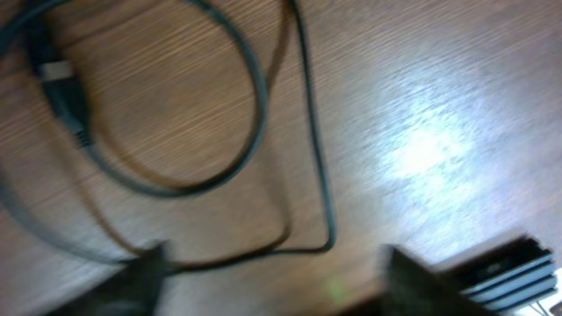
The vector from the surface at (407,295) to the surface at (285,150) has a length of 146 millimetres.
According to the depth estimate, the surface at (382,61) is 194 millimetres from the camera.
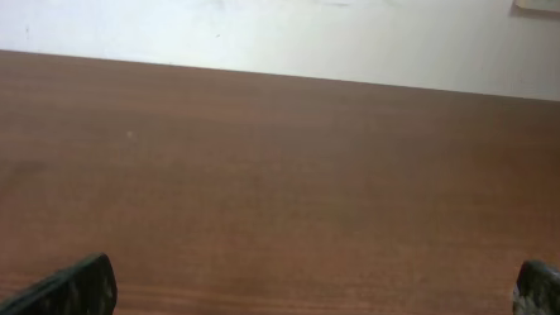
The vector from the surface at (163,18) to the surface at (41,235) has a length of 358 millimetres.
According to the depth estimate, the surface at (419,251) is 338 millimetres from the camera.
